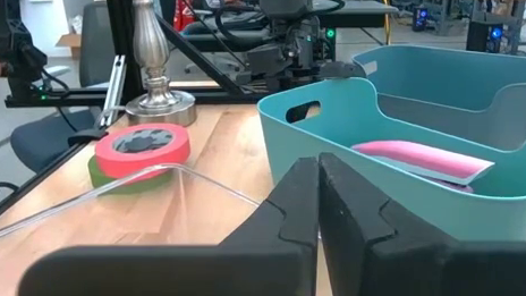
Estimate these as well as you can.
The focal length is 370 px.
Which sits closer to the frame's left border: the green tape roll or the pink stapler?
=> the green tape roll
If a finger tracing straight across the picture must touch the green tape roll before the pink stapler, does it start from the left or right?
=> left
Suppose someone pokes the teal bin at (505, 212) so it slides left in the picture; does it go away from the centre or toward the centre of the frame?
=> toward the centre
